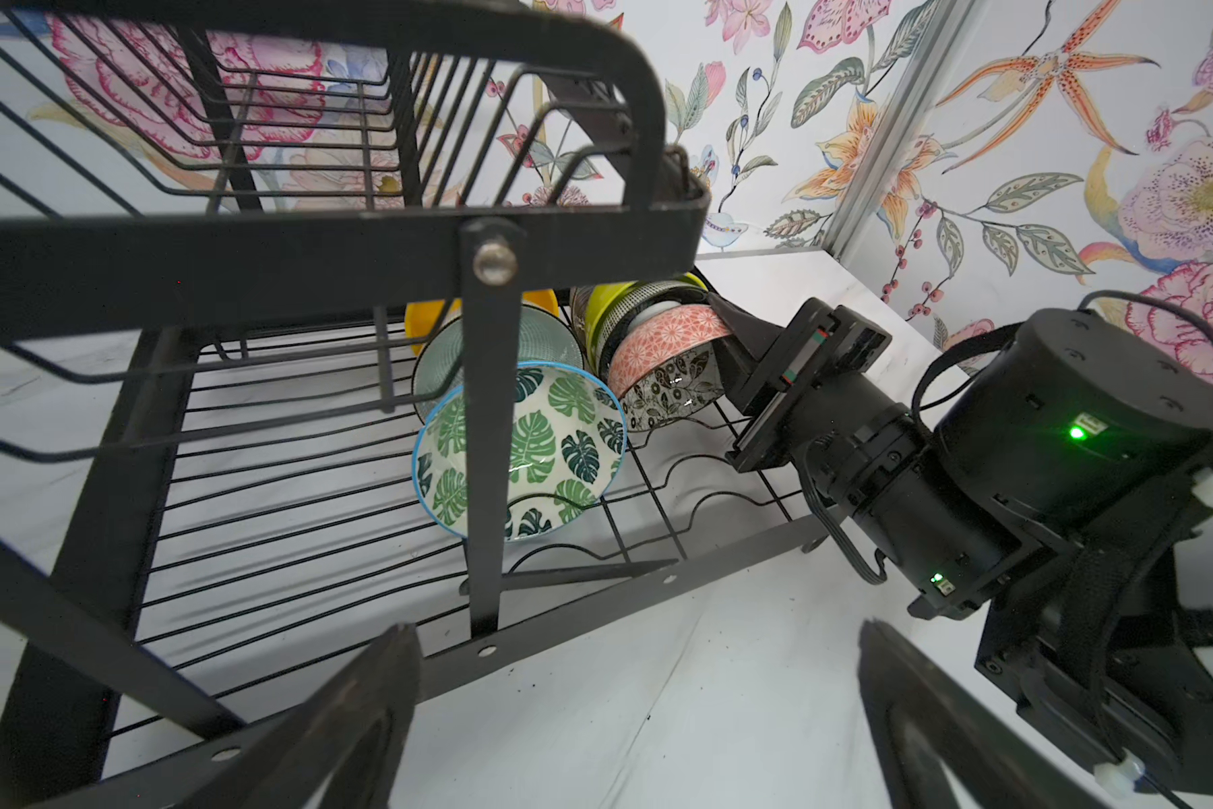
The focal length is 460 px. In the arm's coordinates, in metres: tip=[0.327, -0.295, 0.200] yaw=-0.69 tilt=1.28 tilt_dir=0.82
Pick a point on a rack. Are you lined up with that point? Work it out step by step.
Rack: at (280, 258)
Where the gripper would land if lowered vertically: (561, 801)
Error right in the picture ≈ -0.069 m
Error up in the picture ≈ 0.035 m
Picture right, in the arm's axes = (cos(yaw), sin(yaw)) = (cos(-0.69), sin(-0.69)) = (0.771, -0.637)
Picture up, in the arm's axes = (-sin(yaw), cos(yaw)) = (0.637, 0.771)
Move = error right · picture right + error up · picture up = -0.069 · (0.771, -0.637) + 0.035 · (0.637, 0.771) = (-0.031, 0.071) m
Target = tip + move = (0.327, -0.295) + (-0.031, 0.071) = (0.296, -0.224) m
Distance to move = √((-0.031)² + 0.071²) = 0.077 m
Lined up (within 0.02 m)? 0.077 ≥ 0.02, so no
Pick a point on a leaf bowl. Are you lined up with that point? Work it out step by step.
Leaf bowl: at (553, 449)
Where the gripper would land if lowered vertically: (561, 801)
Error right in the picture ≈ -0.029 m
Error up in the picture ≈ 0.173 m
Picture right, in the arm's axes = (cos(yaw), sin(yaw)) = (cos(-0.69), sin(-0.69)) = (0.771, -0.637)
Picture up, in the arm's axes = (-sin(yaw), cos(yaw)) = (0.637, 0.771)
Move = error right · picture right + error up · picture up = -0.029 · (0.771, -0.637) + 0.173 · (0.637, 0.771) = (0.088, 0.152) m
Target = tip + move = (0.327, -0.295) + (0.088, 0.152) = (0.415, -0.143) m
Distance to move = √(0.088² + 0.152²) = 0.176 m
Lined up (within 0.02 m)? 0.176 ≥ 0.02, so no
